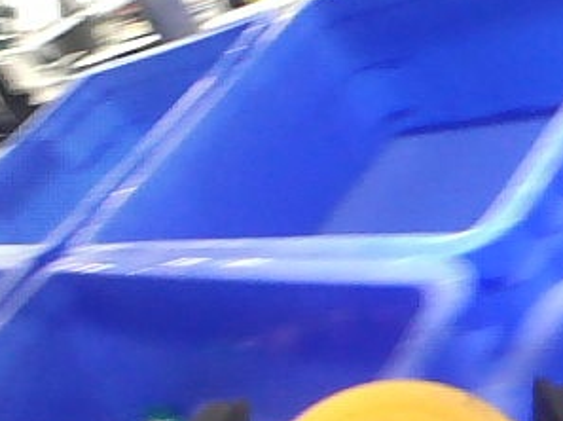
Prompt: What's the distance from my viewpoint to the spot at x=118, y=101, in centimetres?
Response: Roughly 118.7 cm

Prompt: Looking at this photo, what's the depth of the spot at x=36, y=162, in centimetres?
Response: Roughly 117.7 cm

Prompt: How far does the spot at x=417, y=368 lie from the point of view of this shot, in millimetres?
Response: Roughly 350 mm

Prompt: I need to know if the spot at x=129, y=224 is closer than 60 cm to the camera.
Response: No

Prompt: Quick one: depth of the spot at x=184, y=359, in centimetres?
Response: Roughly 65.4 cm

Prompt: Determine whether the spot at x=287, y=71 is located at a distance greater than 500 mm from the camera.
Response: Yes

